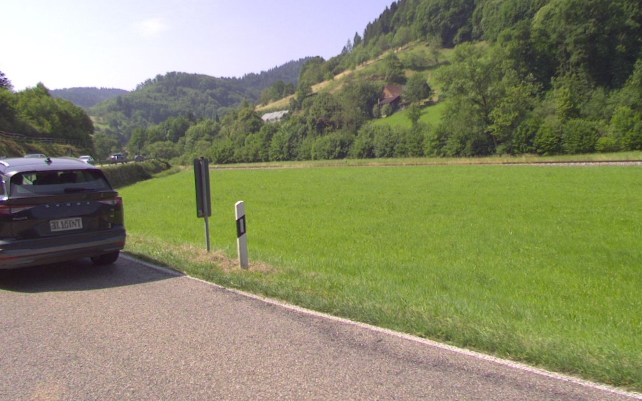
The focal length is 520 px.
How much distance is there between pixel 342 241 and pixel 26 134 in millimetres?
73694

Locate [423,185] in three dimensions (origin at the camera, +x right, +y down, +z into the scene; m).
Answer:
(8.15, -1.21, 41.00)

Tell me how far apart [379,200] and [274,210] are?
6.87 metres

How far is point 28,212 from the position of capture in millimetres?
5528

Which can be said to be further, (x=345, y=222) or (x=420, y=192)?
(x=420, y=192)

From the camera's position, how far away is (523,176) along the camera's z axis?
138 feet

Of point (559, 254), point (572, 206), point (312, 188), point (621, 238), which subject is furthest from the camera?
point (312, 188)

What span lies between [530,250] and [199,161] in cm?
1045

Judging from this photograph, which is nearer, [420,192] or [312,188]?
[420,192]

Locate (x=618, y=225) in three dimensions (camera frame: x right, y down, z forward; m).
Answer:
(11.04, 0.88, 19.24)

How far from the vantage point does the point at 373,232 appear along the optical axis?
73.6 feet

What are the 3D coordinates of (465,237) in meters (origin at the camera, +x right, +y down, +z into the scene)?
(5.34, 1.32, 19.30)

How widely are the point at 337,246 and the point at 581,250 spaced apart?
817 cm

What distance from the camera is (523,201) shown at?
28490 mm

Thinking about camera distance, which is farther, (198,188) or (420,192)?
(420,192)

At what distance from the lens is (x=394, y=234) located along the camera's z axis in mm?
21698

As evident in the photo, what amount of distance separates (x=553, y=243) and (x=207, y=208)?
11.6m

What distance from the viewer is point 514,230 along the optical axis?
64.2ft

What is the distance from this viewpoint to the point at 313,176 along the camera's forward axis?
211 feet

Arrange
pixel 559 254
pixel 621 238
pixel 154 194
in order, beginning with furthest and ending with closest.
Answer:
pixel 621 238 → pixel 559 254 → pixel 154 194

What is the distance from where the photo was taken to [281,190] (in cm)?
4835

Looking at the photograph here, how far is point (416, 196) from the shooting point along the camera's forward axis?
33.9m

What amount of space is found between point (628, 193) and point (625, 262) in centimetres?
1774
